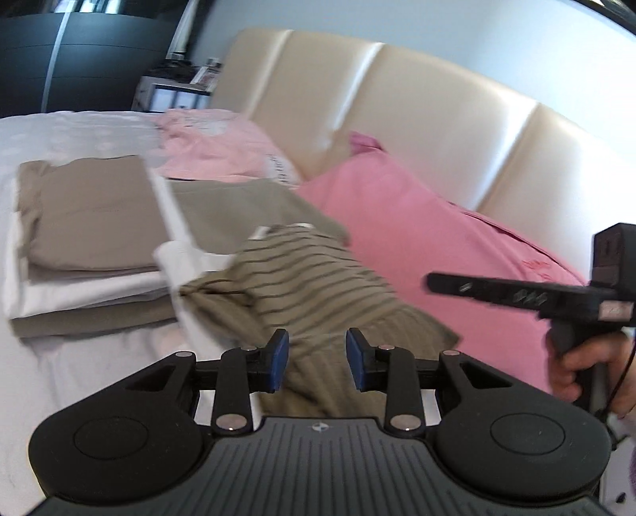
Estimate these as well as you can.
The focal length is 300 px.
Is the spot at x=96, y=332 nearer the camera than the spot at x=191, y=72 is? Return a boolean.
Answer: True
Is it the case that the spot at x=459, y=333 is closer to the camera than the spot at x=397, y=247? Return a boolean.
Answer: True
Give me the depth of the spot at x=346, y=180.
Answer: About 607 mm
Is the spot at x=194, y=139 nearer than 1900 mm to the camera or not? Return a boolean.
Answer: True
How far does the spot at x=389, y=99 lie from the point of view of this shot?
Answer: About 678 mm
